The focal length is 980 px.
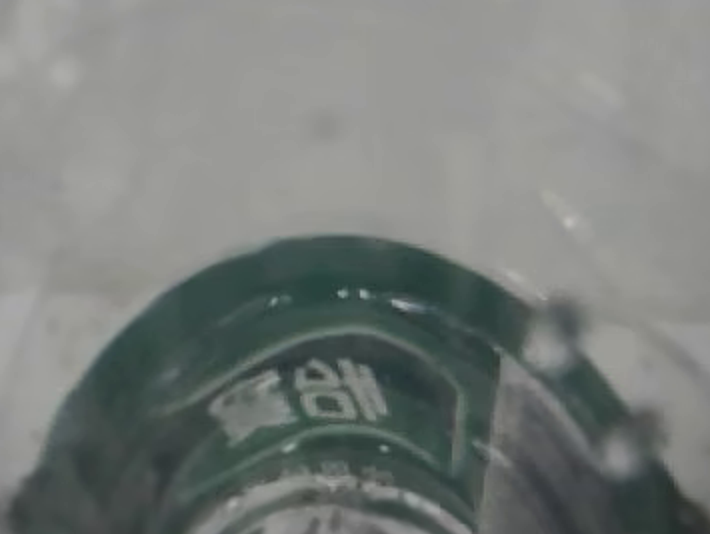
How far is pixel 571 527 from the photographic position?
104 millimetres

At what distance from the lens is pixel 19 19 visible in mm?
377

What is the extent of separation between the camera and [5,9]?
0.377 m

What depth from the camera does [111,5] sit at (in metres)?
0.372

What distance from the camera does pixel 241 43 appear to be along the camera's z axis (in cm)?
37.5
